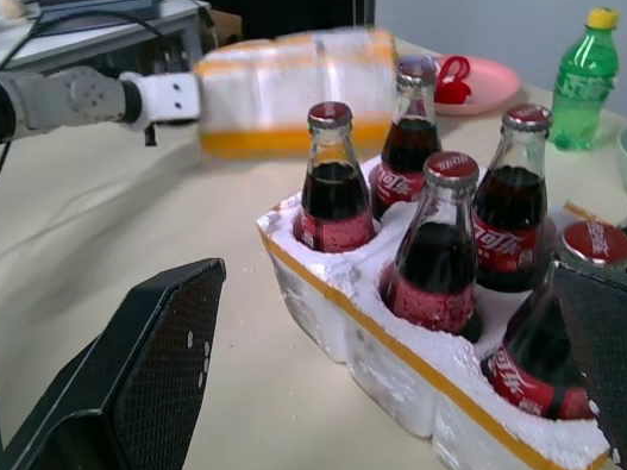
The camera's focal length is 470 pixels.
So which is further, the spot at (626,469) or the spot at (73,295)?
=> The spot at (73,295).
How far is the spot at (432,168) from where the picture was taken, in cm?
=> 23.8 cm.
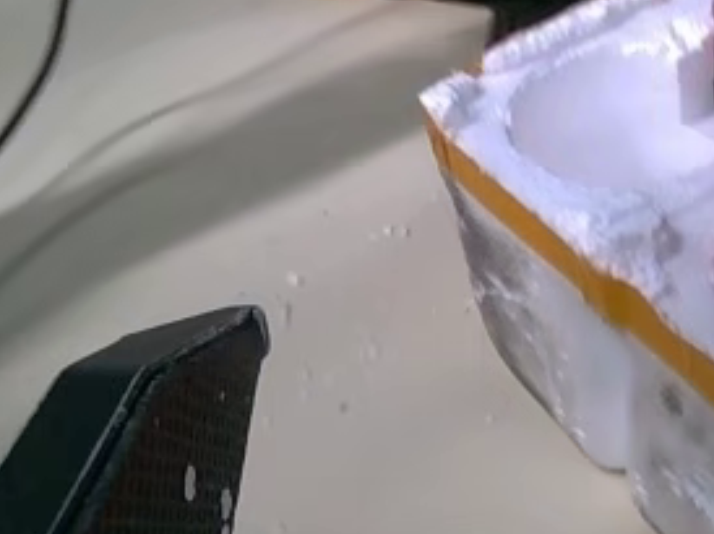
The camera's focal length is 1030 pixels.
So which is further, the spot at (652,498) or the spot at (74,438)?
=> The spot at (652,498).
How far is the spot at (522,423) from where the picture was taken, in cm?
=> 33.5 cm.
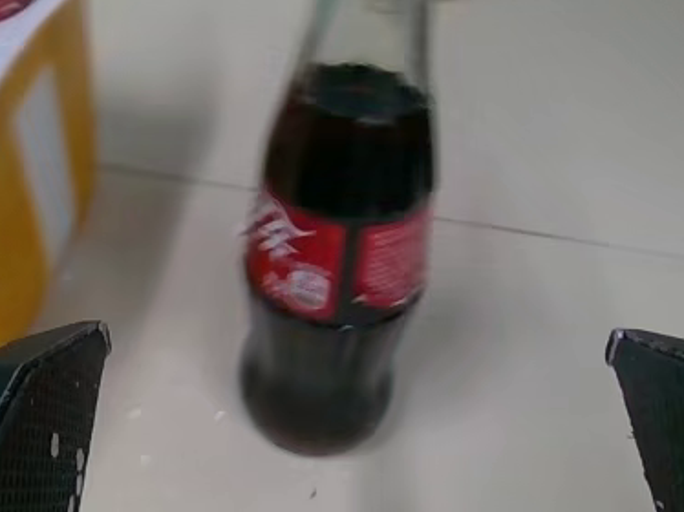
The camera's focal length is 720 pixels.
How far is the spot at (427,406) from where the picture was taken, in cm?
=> 28.4 cm.
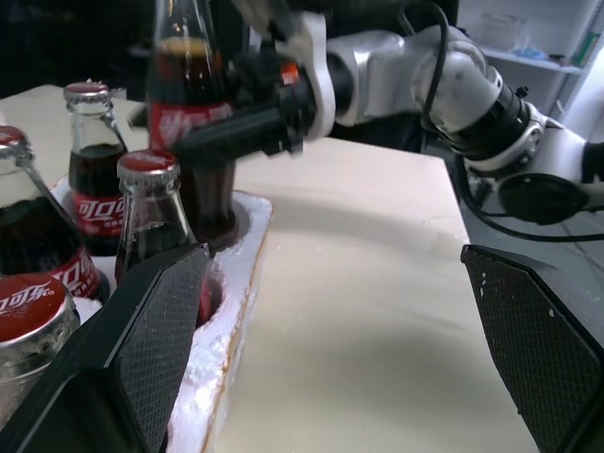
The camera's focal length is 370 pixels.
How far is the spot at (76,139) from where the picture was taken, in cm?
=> 25.0 cm.
